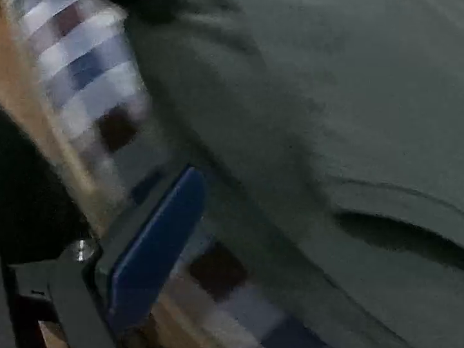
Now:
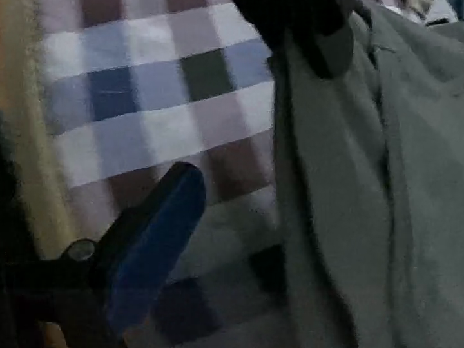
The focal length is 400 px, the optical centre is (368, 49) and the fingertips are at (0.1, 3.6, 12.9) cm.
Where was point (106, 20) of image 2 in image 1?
[74, 26]
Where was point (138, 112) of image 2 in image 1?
[103, 73]
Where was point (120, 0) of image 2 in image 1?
[79, 10]
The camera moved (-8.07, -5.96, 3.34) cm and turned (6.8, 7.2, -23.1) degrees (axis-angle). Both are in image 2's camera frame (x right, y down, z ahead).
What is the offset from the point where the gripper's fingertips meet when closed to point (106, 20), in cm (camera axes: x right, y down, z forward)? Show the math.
Match in image 1: (74, 26)
Lens distortion: too large to triangulate
Depth ≈ 16.1 cm
Right of the camera ≈ -12.6 cm
Down from the camera ≈ -1.4 cm
Offset = (right, down, depth) - fingertips = (-12.6, -1.4, 16.1) - (0.1, 3.6, 12.9) = (-12.7, -5.0, 3.2) cm
Between the fingers? no
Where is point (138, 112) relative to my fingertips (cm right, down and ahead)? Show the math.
Match in image 1: (103, 73)
Lens distortion: too large to triangulate
Depth ≈ 14.8 cm
Right of the camera ≈ -9.8 cm
Down from the camera ≈ 2.7 cm
Offset = (right, down, depth) - fingertips = (-9.8, 2.7, 14.8) - (0.1, 3.6, 12.9) = (-9.9, -0.9, 1.9) cm
Between the fingers? no
